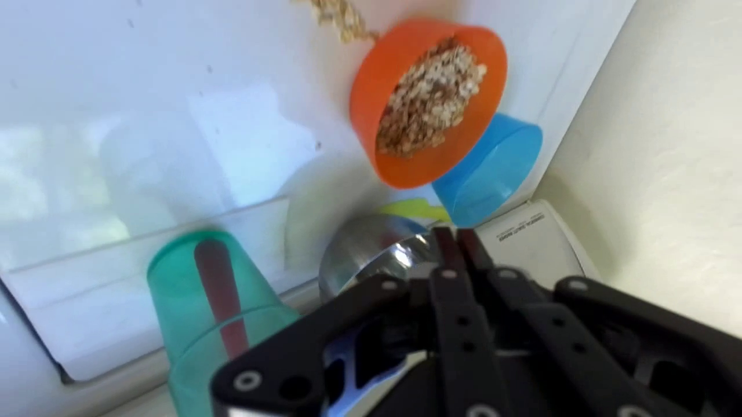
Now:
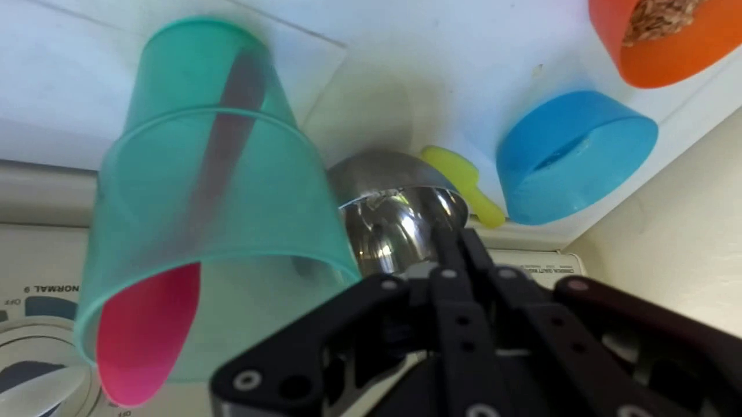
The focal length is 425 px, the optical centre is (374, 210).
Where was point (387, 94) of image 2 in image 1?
[329, 203]
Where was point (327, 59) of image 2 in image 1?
[278, 212]
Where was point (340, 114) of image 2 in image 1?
[304, 230]
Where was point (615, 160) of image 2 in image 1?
[521, 149]
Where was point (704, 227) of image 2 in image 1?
[632, 138]
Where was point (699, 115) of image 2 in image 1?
[582, 67]
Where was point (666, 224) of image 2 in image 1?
[604, 145]
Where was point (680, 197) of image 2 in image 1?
[605, 119]
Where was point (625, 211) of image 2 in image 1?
[569, 144]
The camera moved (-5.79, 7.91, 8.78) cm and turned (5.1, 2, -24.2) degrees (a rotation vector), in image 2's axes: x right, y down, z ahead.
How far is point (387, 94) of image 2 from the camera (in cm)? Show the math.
Match in image 1: (329, 203)
Lens distortion: small
Corrected for the turn = (329, 203) rotated by (-5.1, -2, 24.2) degrees = (313, 219)
Disparity in y = 219 - 94 = 125 px
Pixels from centre = 219 - 210 = 9 px
Depth = (focal length · move down - pixels from centre · move ahead) / disparity = (425 · 7.91 - 9 · 8.78) / 125 = (3361.75 - 79.02) / 125 = 3282.73 / 125 = 26.3 cm
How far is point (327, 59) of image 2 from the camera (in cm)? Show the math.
Match in image 1: (278, 212)
Lens distortion: small
Corrected for the turn = (278, 212) rotated by (-5.1, -2, 24.2) degrees = (262, 206)
Disparity in y = 206 - 59 = 147 px
Pixels from centre = 206 - 210 = -4 px
Depth = (focal length · move down - pixels from centre · move ahead) / disparity = (425 · 7.91 - (-4) · 8.78) / 147 = (3361.75 - (-35.12)) / 147 = 3396.87 / 147 = 23.1 cm
